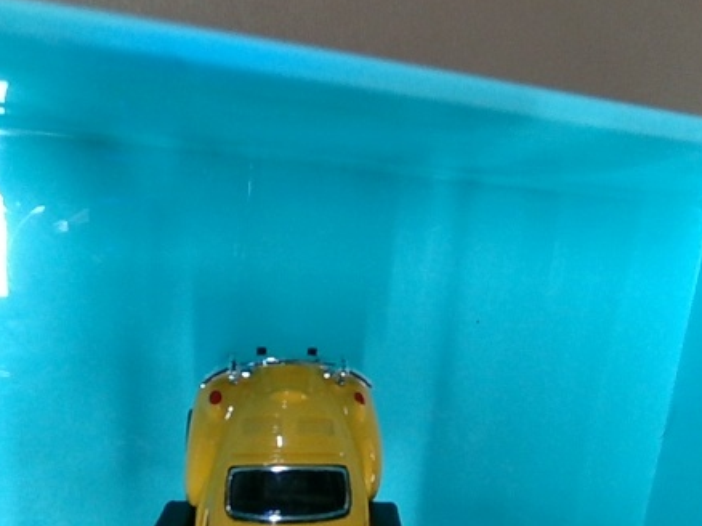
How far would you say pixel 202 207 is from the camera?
0.565 ft

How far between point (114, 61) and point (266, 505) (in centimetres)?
8.8

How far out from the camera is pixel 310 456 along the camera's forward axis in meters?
0.130

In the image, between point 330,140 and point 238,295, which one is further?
point 238,295

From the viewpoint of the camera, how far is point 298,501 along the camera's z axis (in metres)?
0.125

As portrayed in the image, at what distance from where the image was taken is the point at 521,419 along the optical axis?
22.6 cm

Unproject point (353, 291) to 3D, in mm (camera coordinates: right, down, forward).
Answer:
(1, 9, 192)

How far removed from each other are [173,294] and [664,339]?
184mm

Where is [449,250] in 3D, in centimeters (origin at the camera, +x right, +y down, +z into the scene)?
(3.1, -0.4, 20.0)

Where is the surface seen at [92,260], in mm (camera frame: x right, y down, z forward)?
(-70, -1, 166)

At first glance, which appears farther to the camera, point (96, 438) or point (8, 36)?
point (96, 438)

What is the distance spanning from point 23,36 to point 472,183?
0.482 feet

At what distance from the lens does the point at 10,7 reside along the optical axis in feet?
0.235

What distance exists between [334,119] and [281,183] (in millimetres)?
63

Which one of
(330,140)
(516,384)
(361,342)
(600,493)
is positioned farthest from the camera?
(600,493)

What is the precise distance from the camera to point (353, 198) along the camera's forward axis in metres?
0.186

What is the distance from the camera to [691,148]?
0.366 feet

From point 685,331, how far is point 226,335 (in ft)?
0.582

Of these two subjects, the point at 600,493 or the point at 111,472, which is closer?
the point at 111,472

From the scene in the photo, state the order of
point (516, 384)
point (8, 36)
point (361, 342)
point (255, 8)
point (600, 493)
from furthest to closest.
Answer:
point (600, 493) > point (516, 384) > point (361, 342) > point (255, 8) > point (8, 36)

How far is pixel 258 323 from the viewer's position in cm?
18.4

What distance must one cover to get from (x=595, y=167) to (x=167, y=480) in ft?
0.490

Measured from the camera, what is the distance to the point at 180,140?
163mm
